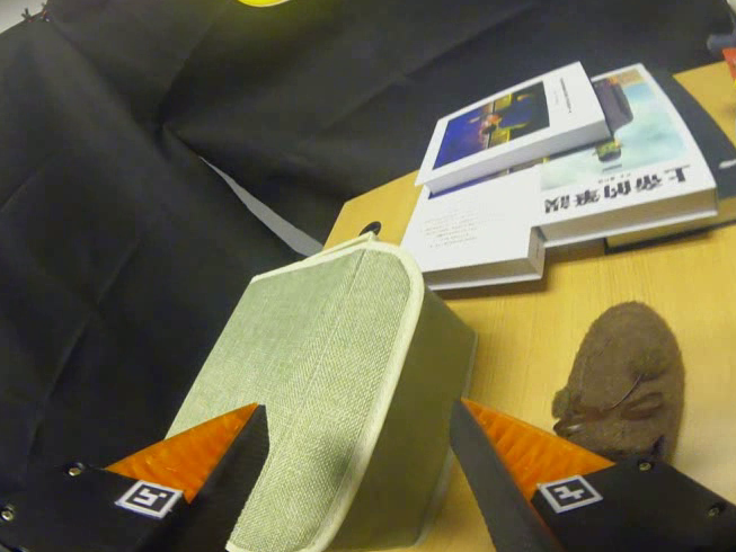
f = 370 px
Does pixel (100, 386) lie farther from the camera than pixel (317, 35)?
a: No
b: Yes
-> b
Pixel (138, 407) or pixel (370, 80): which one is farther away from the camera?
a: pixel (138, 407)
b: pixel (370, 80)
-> a
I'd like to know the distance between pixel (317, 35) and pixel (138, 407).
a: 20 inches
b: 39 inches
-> b
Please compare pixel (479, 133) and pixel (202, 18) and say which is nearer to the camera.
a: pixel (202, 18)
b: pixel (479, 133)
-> b
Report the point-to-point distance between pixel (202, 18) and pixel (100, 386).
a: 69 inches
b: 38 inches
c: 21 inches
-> b
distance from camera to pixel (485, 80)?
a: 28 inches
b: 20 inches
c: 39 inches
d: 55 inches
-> b
